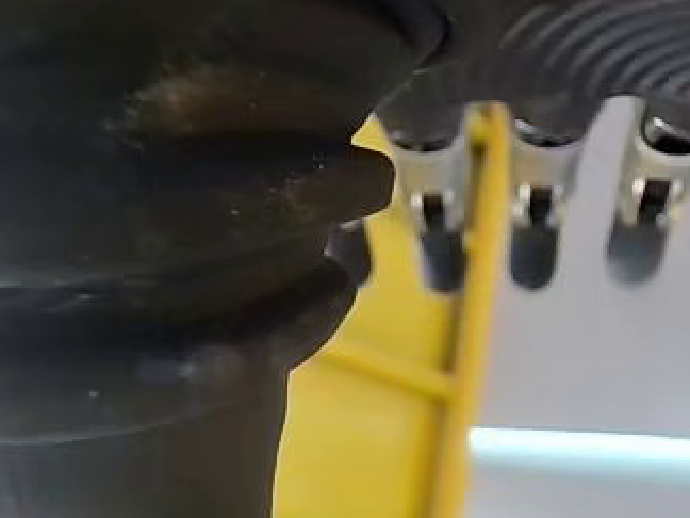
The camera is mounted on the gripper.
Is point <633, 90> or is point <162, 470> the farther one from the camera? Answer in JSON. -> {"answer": "point <633, 90>"}
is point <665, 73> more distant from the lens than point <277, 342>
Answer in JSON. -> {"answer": true}
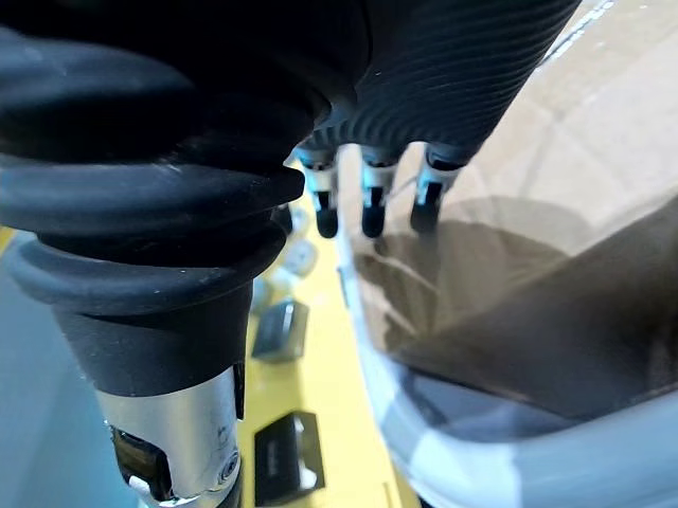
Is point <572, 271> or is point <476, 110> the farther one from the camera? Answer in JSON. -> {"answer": "point <572, 271>"}
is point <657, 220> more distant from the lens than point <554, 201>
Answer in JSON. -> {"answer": false}
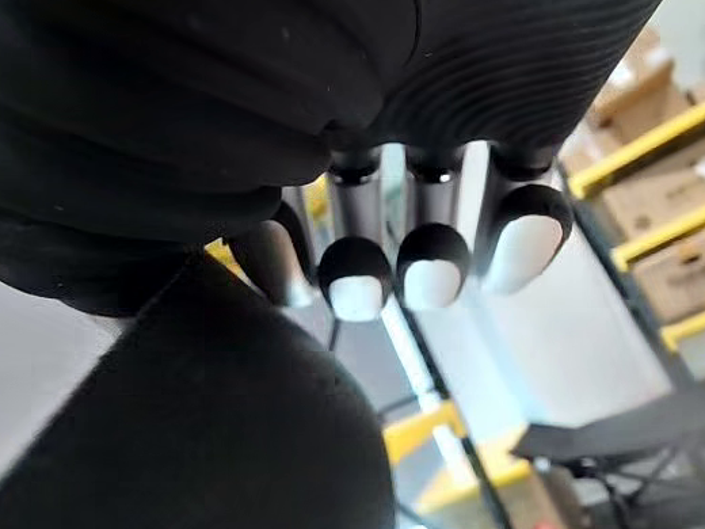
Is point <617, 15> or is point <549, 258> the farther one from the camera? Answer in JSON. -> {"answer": "point <549, 258>"}
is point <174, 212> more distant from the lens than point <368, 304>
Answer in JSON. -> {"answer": false}
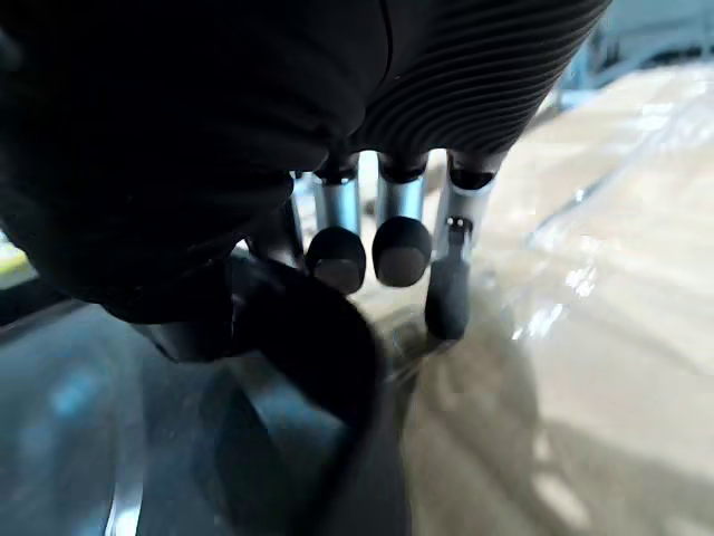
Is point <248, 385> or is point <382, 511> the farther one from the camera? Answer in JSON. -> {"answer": "point <248, 385>"}
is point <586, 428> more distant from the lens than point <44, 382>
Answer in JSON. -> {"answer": false}
